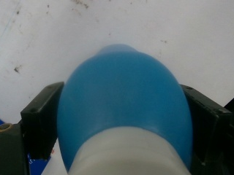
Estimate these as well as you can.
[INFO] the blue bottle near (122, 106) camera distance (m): 0.065
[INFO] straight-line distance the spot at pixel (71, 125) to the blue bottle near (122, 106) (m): 0.023
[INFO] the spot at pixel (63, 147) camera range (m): 0.069
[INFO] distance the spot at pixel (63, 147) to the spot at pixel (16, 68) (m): 0.191
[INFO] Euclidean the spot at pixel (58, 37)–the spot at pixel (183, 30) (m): 0.156
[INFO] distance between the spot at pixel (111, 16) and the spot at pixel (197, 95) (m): 0.147
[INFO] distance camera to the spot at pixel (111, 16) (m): 0.196
